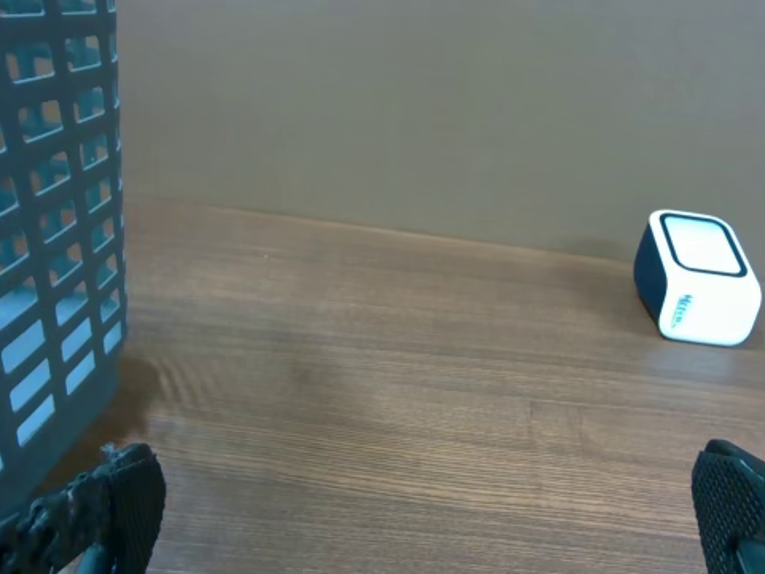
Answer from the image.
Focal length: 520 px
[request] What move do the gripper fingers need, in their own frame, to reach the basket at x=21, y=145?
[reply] Left 16.5 cm, up 3.3 cm, forward 13.9 cm
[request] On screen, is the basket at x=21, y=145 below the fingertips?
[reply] No
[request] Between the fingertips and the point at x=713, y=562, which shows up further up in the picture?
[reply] The fingertips
